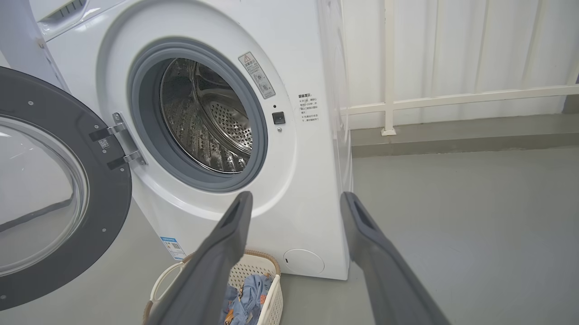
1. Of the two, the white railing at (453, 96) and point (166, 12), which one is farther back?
The white railing at (453, 96).
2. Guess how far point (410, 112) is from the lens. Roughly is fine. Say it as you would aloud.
One hundred thirteen centimetres.
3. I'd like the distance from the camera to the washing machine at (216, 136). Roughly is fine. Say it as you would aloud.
Eighty-five centimetres.
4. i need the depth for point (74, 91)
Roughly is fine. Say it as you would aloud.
Forty-eight centimetres.
